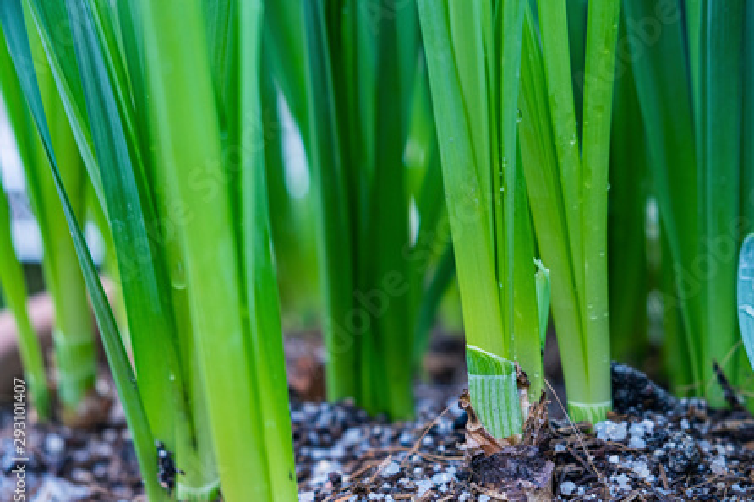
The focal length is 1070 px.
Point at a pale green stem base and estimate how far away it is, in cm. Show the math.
Location: (494, 392)
Endpoints: (474, 347), (509, 436)
Size in pixels = √((509 − 474)² + (436 − 347)²) = 96 px
Physical size ≈ 2.1 cm
Depth = focal length × physical size ÷ size in pixels = 1070 × 2.1 ÷ 96 = 23.4 cm
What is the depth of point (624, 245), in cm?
32.5
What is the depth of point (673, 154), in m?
0.283
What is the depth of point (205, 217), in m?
0.195
